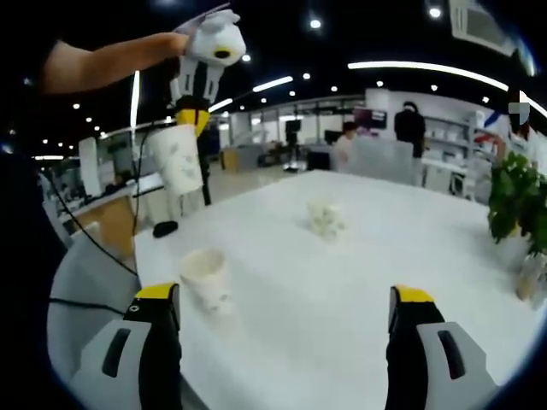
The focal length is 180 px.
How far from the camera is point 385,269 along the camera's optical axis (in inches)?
12.61

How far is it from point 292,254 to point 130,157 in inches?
261.71

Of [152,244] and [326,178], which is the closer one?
[152,244]

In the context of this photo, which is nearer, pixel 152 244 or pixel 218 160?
pixel 152 244

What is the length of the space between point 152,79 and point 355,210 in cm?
451.4

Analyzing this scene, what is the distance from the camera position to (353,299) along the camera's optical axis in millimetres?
266

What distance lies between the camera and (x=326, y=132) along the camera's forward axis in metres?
4.993

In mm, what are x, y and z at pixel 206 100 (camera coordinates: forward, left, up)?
(223, 115, 164)

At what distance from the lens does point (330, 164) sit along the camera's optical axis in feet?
14.440

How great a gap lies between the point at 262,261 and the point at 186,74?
379 millimetres

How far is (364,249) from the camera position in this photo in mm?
394

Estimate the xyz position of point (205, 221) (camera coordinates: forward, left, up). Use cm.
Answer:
(59.0, 26.5, -4.8)

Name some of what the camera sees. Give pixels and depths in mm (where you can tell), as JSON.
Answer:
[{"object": "upright cup", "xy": [206, 276]}, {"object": "potted plant", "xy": [513, 201]}, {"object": "held cup", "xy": [177, 161], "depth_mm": 187}]

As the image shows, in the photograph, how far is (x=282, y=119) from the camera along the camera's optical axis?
18.312 feet

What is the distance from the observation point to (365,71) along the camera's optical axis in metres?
3.173

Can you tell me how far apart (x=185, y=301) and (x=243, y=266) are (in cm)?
14.8

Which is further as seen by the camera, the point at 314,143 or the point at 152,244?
the point at 314,143

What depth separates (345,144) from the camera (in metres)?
2.165
